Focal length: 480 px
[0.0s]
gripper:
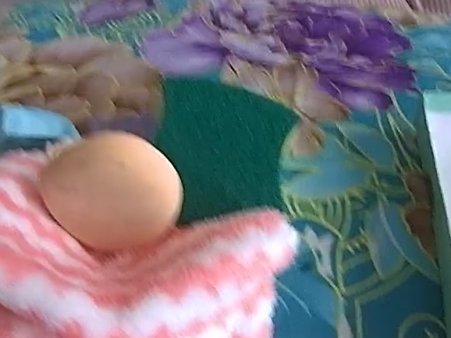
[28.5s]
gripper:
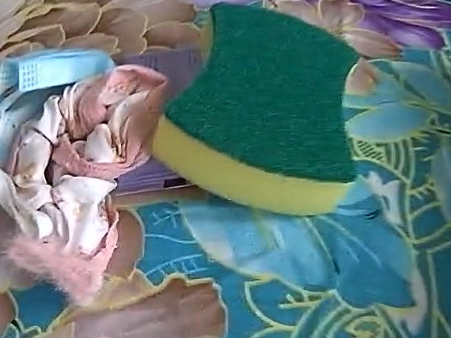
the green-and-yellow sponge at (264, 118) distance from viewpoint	17.6 centimetres
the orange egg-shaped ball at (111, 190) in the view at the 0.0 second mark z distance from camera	16.2 centimetres
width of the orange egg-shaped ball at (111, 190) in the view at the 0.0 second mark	4.8 centimetres
